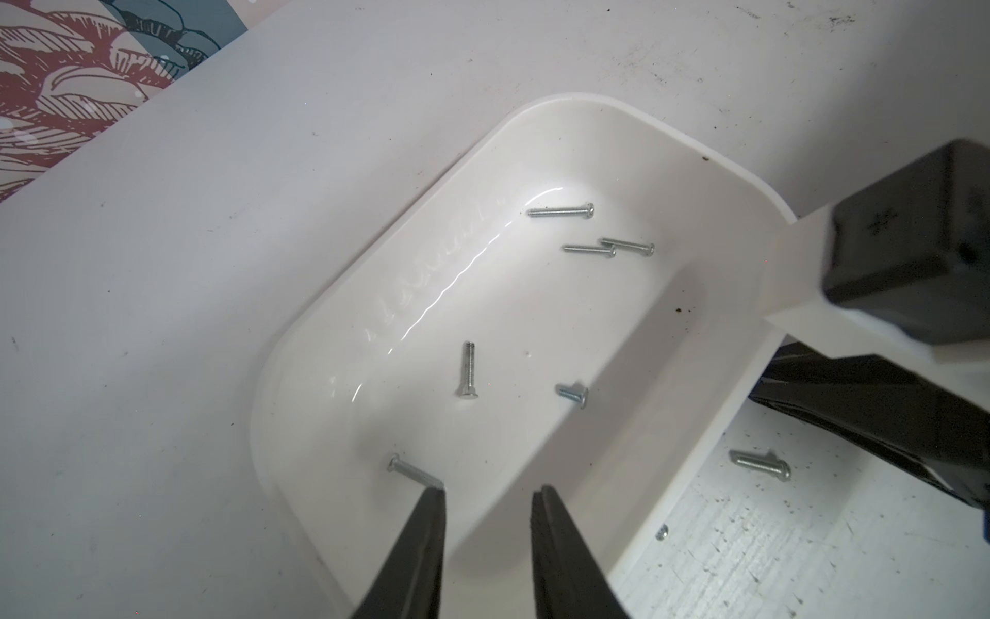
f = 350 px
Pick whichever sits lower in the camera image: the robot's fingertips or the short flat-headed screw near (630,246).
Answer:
the robot's fingertips
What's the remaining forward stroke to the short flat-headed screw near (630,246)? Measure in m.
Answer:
~0.158 meters
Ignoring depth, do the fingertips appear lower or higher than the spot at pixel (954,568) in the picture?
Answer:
higher
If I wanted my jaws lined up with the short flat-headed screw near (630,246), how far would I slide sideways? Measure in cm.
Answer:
right 9.4 centimeters
